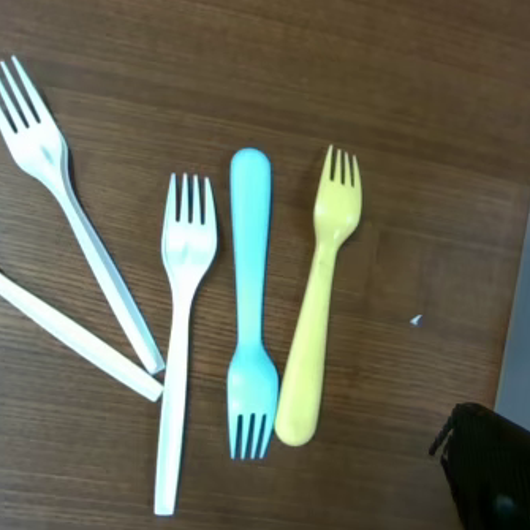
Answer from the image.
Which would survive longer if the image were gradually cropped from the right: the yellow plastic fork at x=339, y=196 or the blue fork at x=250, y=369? the blue fork
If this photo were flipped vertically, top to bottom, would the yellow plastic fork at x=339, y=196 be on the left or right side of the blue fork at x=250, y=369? right
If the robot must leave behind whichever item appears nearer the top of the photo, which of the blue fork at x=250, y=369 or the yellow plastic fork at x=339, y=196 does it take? the blue fork
